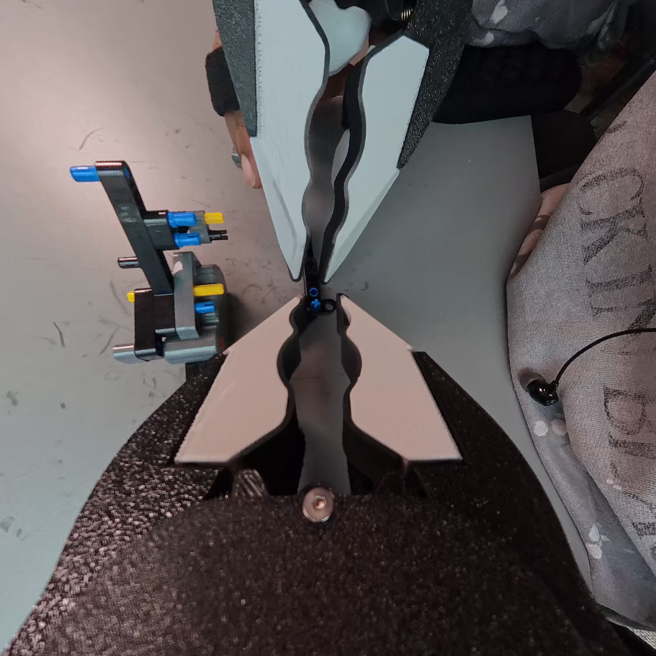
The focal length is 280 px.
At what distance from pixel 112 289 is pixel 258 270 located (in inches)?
3.21

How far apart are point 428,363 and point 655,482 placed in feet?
0.400

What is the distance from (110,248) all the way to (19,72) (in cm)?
13.9

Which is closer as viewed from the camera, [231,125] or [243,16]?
[243,16]

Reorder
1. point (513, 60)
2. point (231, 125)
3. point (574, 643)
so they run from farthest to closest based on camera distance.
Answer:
point (513, 60) → point (231, 125) → point (574, 643)

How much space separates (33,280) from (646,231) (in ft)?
1.059

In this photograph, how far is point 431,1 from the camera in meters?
0.099

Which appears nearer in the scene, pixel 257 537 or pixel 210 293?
pixel 257 537

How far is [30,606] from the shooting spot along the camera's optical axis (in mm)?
120

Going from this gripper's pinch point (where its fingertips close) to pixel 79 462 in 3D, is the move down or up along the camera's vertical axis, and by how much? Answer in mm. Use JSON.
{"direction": "down", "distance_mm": 80}

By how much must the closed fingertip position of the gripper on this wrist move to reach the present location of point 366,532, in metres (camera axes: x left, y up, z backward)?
(-0.007, -0.050, 0.105)

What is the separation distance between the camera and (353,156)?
12.3cm

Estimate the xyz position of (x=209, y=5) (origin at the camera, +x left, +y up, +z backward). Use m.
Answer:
(0.092, 0.249, -0.212)

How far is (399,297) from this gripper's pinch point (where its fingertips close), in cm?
5.4

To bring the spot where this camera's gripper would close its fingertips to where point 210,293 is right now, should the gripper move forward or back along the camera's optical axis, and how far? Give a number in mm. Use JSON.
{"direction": "back", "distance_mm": 27}

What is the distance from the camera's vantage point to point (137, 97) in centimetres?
18.5

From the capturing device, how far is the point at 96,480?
134 mm

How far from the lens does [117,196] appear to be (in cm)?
9.4

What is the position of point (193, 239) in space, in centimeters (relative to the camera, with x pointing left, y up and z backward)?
(5.3, 3.5, -11.0)

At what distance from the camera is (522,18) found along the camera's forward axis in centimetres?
19.0

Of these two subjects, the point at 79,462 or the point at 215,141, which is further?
the point at 215,141

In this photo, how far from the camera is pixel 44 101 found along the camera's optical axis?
0.175 meters

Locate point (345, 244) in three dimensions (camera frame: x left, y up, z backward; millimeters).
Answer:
(-9, 42, -138)

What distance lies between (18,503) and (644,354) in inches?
11.88

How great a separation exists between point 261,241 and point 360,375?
0.124m

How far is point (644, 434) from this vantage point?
124mm

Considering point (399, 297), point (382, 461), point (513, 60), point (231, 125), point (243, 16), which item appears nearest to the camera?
point (382, 461)
